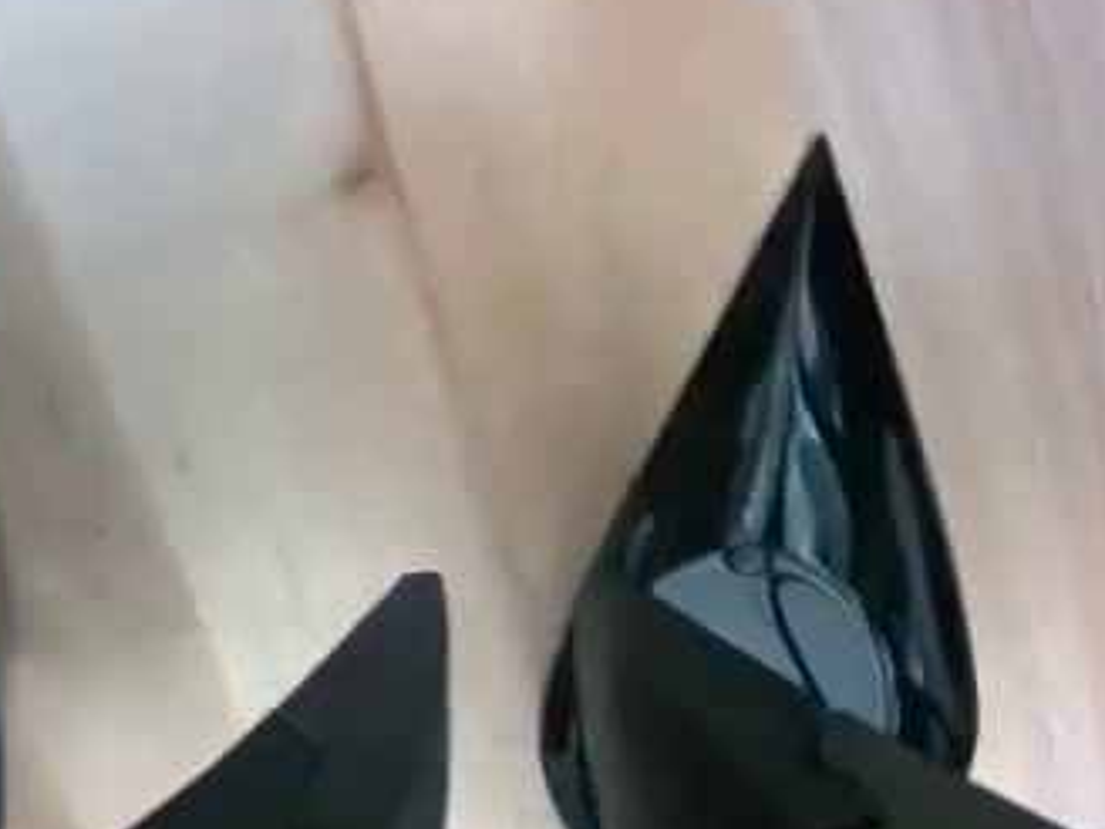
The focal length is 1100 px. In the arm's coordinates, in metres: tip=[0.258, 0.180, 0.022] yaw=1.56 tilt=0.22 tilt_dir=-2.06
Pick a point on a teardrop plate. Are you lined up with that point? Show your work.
Teardrop plate: pixel (793, 520)
Spot straight below the gripper: (563, 530)
Gap right in the picture ≈ 0.028 m
Gap up in the picture ≈ 0.005 m
Picture right, in the arm's axes = (cos(yaw), sin(yaw)) = (cos(1.56), sin(1.56)) = (0.011, 1.000)
Picture up, in the arm's axes = (-sin(yaw), cos(yaw)) = (-1.000, 0.011)
Move = gap right × picture right + gap up × picture up = 0.028 × (0.011, 1.000) + 0.005 × (-1.000, 0.011) = (-0.005, 0.028) m
Target = tip + move = (0.258, 0.180) + (-0.005, 0.028) = (0.253, 0.208) m
Length of the move = √((-0.005)² + 0.028²) = 0.028 m
Lined up (within 0.02 m)? 0.028 ≥ 0.02, so no
